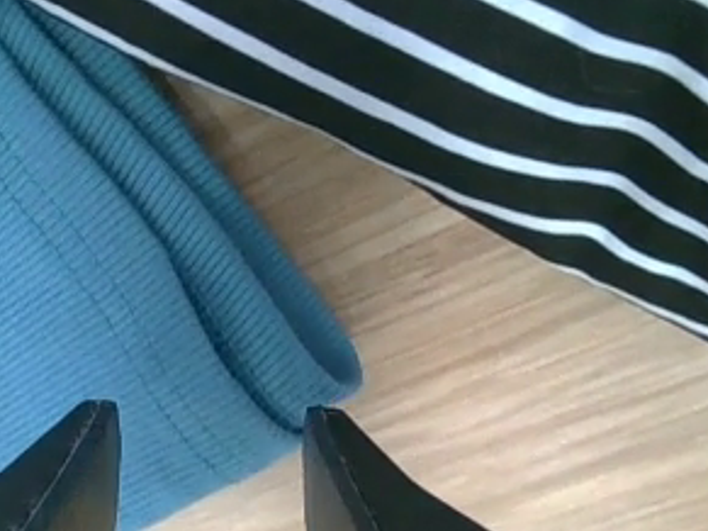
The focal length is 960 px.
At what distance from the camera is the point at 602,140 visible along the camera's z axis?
128mm

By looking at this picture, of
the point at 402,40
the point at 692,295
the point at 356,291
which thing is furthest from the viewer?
the point at 356,291

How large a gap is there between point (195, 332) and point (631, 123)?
7.5cm

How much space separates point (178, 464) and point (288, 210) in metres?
0.050

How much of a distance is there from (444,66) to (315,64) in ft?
0.055

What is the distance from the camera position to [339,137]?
0.436 feet

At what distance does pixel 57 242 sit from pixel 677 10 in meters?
0.099

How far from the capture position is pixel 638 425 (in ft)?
0.551

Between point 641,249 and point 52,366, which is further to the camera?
point 52,366

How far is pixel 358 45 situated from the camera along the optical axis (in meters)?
0.125

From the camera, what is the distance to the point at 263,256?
0.161m

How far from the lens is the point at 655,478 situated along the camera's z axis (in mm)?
171

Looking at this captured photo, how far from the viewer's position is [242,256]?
15.7cm

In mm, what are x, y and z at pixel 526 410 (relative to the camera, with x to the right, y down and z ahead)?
(29, 25, 169)

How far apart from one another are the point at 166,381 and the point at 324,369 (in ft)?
0.090

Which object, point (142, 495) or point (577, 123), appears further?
point (142, 495)

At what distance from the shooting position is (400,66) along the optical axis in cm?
12.5

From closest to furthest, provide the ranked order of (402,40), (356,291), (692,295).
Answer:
(402,40), (692,295), (356,291)

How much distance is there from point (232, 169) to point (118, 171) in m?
0.019

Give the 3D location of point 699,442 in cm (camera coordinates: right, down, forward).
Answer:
(5.8, 3.0, 16.8)

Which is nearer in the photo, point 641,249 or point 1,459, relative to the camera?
point 641,249

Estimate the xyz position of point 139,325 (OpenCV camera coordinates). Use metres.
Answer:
(-0.036, 0.010, 0.159)

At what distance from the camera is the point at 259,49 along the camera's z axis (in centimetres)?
12.9
